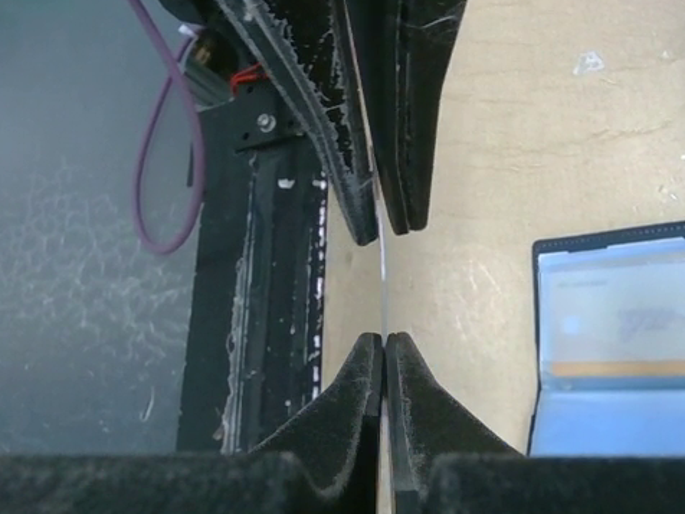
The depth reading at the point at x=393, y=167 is 137 mm.
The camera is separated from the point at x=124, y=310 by 508 mm.
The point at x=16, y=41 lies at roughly 730 mm from the camera.
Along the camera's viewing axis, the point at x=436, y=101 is 128 mm out.
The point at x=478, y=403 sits 337 mm from the camera.
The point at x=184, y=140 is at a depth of 528 mm.
